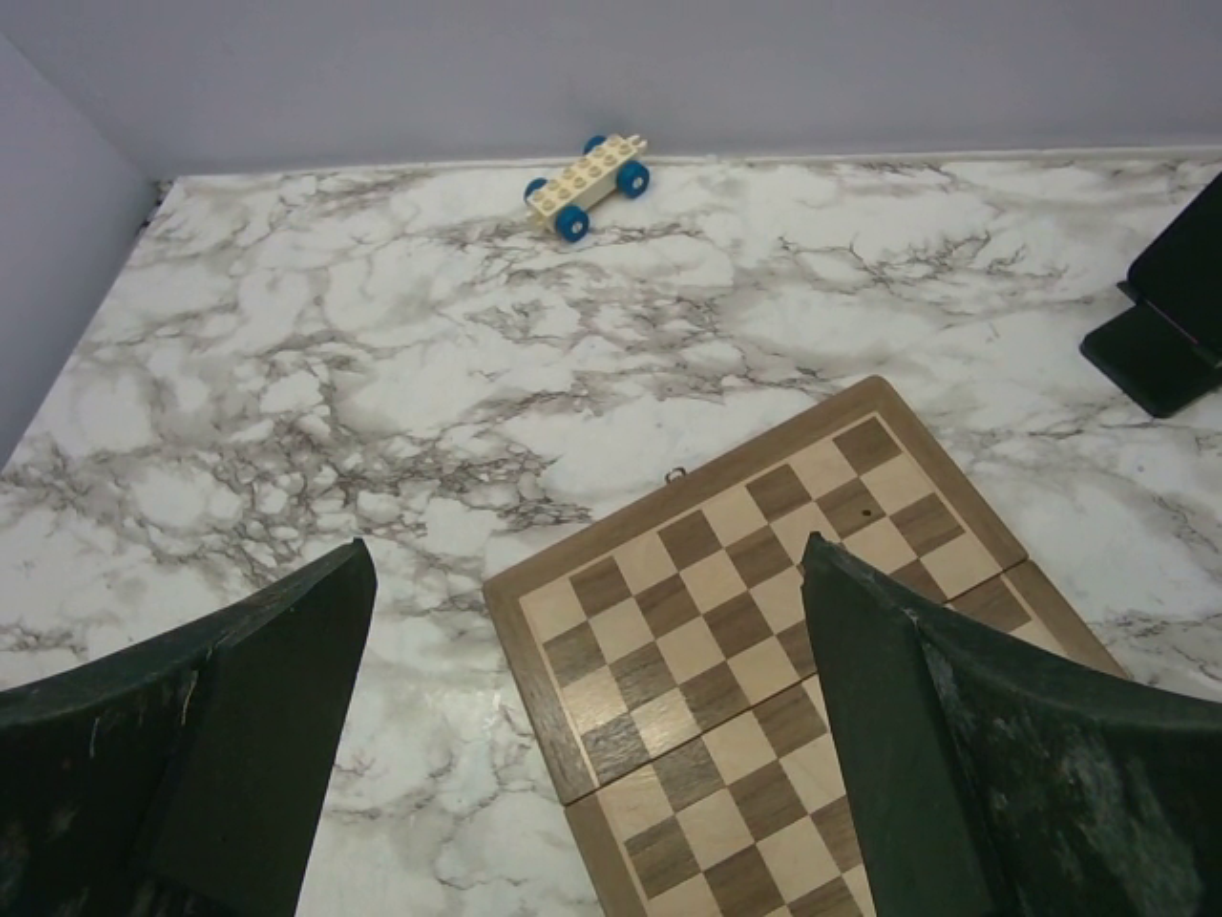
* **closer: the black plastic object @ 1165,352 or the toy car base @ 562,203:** black plastic object
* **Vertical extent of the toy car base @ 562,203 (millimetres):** 30
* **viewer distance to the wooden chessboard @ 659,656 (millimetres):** 429
